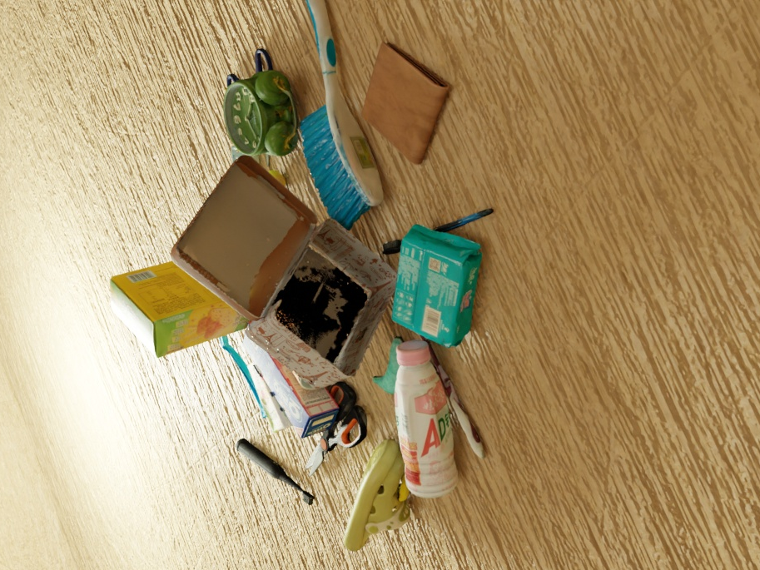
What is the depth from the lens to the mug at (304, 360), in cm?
113.8
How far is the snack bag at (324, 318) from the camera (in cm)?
109.9
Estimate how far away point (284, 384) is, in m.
1.151
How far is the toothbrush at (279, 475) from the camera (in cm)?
134.4
